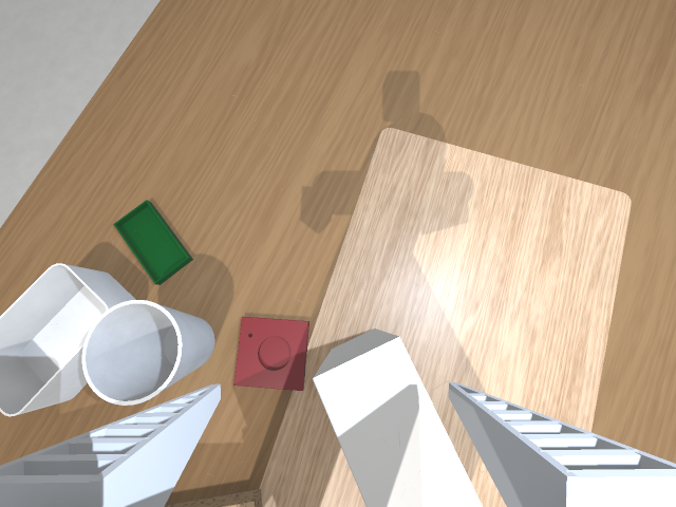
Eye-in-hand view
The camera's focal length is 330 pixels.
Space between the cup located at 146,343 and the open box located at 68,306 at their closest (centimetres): 2.1
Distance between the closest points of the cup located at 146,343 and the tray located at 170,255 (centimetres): 4.3
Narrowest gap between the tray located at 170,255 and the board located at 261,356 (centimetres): 8.7
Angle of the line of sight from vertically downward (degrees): 12
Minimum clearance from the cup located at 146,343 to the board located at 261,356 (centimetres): 2.7
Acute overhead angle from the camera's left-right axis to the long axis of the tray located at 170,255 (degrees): 51
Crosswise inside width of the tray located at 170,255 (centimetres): 4.1
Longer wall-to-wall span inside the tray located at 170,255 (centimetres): 8.3
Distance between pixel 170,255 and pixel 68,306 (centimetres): 12.2
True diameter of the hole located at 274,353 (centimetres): 3.4
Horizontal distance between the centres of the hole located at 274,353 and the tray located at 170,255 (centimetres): 18.5
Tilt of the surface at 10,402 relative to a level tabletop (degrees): 90
